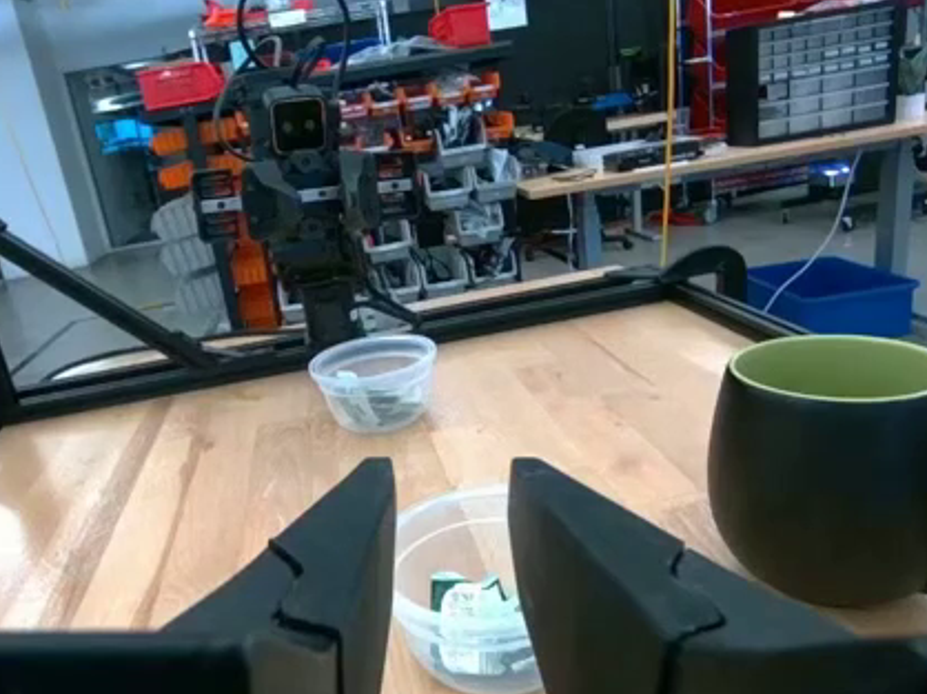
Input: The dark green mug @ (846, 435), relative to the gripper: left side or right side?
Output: Right, that's it.
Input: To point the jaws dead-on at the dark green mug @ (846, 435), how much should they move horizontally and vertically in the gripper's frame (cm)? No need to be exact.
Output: The gripper should go 17 centimeters right and 7 centimeters down.
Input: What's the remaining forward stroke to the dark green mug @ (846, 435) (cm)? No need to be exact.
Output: About 16 centimeters along the axis.
